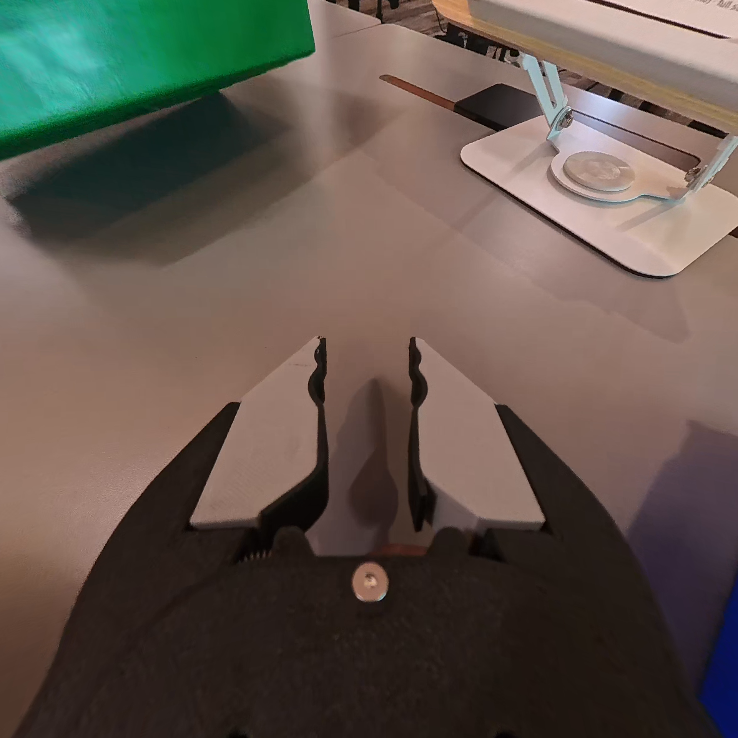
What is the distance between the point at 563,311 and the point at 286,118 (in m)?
0.365

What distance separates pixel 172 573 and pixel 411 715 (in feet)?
0.141

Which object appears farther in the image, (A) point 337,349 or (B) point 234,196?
(B) point 234,196

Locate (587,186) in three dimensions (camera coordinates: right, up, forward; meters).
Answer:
(0.198, 0.165, 0.281)

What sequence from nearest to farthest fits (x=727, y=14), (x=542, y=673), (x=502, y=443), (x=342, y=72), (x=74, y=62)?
(x=542, y=673) < (x=502, y=443) < (x=727, y=14) < (x=74, y=62) < (x=342, y=72)

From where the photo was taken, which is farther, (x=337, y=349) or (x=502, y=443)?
(x=337, y=349)

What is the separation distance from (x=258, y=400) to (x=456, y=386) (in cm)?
6.3

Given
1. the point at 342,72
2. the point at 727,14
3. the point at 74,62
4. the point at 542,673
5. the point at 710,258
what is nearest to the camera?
the point at 542,673

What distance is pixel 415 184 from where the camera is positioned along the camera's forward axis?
295 millimetres

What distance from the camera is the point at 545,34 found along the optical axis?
18.2 cm

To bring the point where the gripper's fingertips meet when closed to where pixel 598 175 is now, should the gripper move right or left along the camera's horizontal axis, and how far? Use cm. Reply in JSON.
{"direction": "right", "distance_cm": 21.2}

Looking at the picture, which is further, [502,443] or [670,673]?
[502,443]

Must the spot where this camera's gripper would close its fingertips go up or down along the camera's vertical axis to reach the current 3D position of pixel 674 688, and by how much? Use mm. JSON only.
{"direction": "down", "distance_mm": 58}

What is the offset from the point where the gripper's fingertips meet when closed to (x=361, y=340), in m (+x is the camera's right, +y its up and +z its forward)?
(-0.005, 0.005, 0.052)

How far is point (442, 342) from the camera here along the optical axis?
0.205 m

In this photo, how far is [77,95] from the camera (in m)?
0.183

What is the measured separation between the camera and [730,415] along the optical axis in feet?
0.599

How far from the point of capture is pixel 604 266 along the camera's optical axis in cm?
24.4

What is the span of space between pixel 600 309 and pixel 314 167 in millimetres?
282

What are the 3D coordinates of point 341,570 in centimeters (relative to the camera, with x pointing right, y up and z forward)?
(-0.5, -3.3, 5.1)

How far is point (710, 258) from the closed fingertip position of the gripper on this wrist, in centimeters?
30.2

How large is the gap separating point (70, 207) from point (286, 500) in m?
0.356

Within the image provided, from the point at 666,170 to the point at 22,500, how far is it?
55.2 centimetres

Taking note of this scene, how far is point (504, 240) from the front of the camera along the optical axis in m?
0.257

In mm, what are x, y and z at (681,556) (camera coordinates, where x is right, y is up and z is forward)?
(148, -89, 147)

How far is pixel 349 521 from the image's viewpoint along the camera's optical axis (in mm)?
152

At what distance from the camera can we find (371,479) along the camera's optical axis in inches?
6.37
